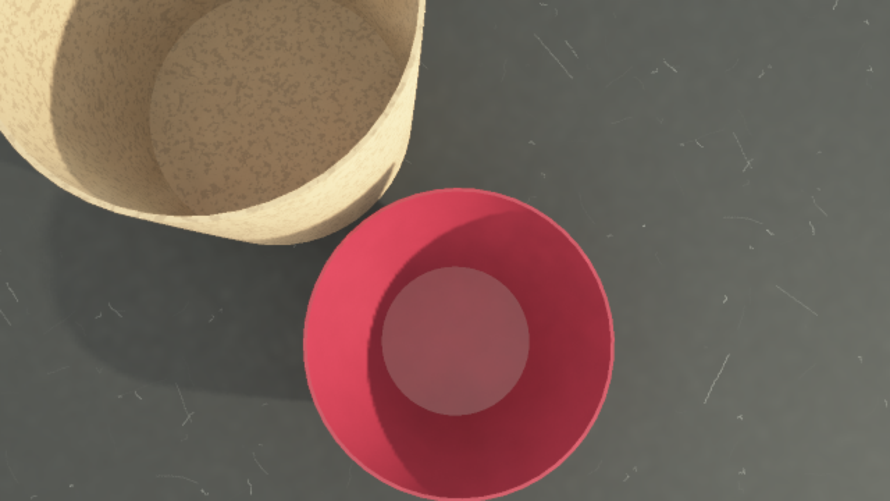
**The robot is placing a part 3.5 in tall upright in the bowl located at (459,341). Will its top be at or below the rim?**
No.

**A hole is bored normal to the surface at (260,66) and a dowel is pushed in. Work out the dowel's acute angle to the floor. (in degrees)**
90

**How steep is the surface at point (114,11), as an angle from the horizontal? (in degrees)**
86

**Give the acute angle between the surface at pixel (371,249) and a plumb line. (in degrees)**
25

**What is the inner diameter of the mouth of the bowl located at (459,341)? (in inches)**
5.2

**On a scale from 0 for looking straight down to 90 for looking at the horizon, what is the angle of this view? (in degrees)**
7

